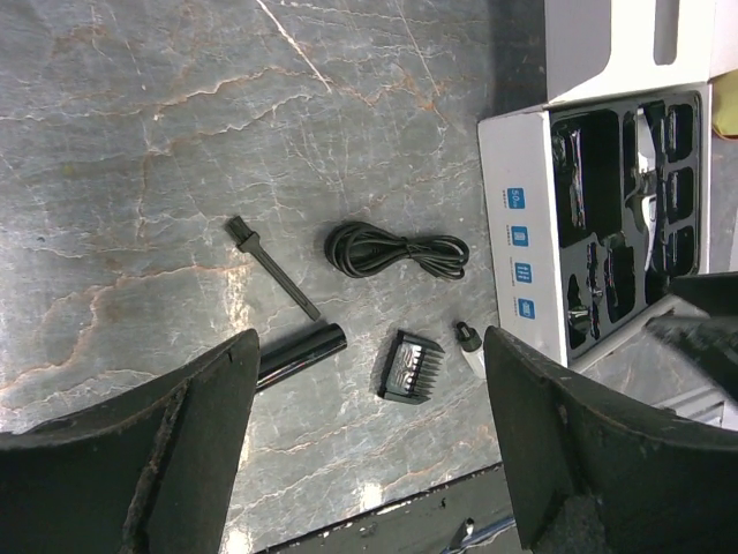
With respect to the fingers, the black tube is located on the left.
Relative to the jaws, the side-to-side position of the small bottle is 0.07 m right.
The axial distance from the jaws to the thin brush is 0.09 m.
